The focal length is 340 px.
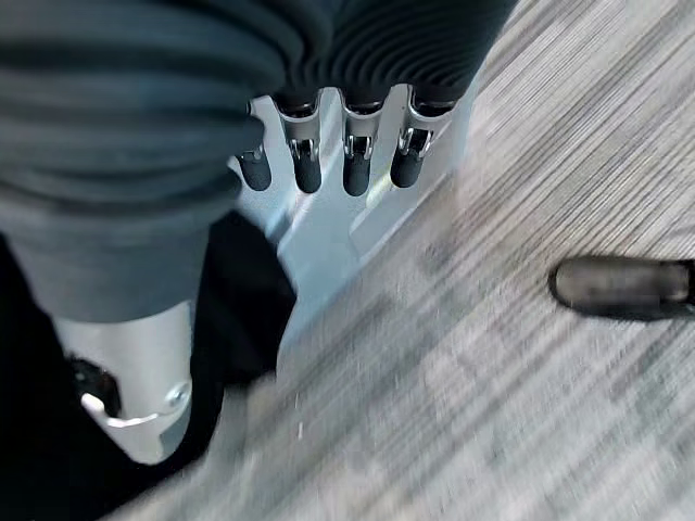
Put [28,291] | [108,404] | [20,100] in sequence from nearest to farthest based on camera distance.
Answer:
[20,100] < [108,404] < [28,291]

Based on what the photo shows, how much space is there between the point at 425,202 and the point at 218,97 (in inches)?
15.43

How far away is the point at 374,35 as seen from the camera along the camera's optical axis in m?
0.06

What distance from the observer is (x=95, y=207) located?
0.137 ft

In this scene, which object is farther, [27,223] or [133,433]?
[133,433]

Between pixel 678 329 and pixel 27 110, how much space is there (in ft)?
1.58

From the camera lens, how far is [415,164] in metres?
0.15

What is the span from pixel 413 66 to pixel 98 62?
2.43 inches

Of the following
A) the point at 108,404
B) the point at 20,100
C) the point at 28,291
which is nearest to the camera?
the point at 20,100

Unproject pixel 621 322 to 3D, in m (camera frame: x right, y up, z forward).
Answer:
(0.295, -0.047, 0.346)

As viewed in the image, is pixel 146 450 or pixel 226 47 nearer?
pixel 226 47

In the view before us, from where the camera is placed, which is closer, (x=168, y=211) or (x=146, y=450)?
(x=168, y=211)

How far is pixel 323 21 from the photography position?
52mm

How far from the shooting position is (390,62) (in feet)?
0.23

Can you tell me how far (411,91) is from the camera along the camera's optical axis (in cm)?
10.2

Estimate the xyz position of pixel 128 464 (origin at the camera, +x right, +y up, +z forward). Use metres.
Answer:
(-0.124, -0.116, 0.212)

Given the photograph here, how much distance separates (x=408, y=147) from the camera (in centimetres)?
13.8

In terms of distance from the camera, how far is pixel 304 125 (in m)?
0.13

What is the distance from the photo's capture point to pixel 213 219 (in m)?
0.05

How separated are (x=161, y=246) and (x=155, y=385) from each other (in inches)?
1.15

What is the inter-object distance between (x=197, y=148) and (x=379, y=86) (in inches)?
1.96

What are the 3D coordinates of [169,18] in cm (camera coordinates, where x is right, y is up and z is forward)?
(-1.6, 2.6, 3.5)

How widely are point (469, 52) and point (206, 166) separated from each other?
61mm
